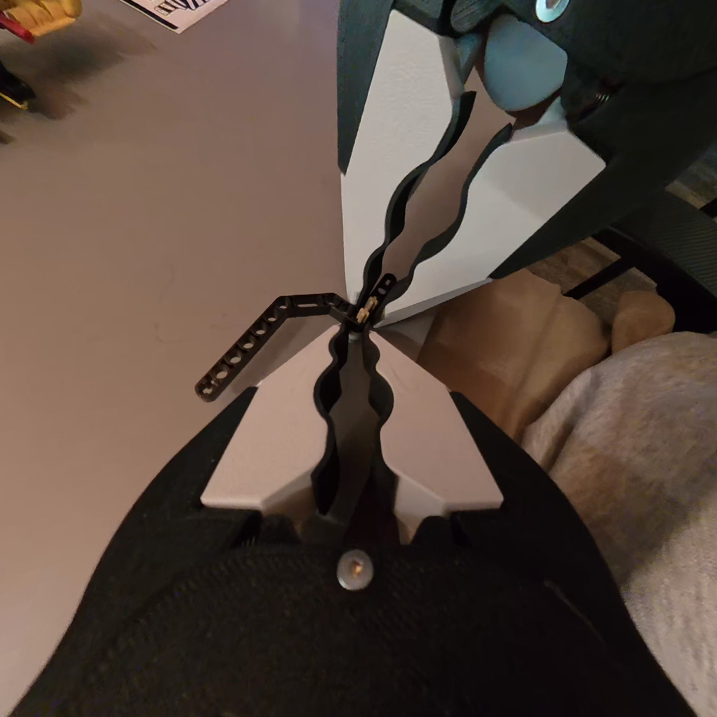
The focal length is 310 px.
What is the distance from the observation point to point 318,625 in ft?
0.144

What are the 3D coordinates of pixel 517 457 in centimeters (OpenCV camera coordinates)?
(3.8, 2.4, 7.3)

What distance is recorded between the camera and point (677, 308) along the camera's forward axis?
0.846 feet

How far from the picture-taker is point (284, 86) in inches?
8.50

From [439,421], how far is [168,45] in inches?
11.37

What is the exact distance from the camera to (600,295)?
35.77 inches

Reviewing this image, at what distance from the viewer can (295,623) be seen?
0.044 m

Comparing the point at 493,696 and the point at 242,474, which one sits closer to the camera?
the point at 493,696

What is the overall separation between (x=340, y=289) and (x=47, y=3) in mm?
206

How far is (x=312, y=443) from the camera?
7.7 cm

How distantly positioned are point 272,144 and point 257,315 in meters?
0.121

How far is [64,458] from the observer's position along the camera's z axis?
0.114 m

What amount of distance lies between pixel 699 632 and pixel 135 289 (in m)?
0.240

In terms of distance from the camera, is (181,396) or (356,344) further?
(356,344)

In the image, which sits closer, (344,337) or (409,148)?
(409,148)

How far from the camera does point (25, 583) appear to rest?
0.100m

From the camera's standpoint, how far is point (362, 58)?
0.269ft

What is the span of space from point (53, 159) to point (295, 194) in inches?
4.64

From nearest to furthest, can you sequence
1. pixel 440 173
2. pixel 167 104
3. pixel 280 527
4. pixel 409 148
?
1. pixel 280 527
2. pixel 409 148
3. pixel 167 104
4. pixel 440 173

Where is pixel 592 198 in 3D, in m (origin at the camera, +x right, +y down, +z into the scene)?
(0.061, -0.042, 0.080)

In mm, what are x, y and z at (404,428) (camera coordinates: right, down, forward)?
(12, 19, 81)

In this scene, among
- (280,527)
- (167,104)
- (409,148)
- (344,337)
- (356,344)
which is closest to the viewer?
(280,527)

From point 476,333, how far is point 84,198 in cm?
22.9
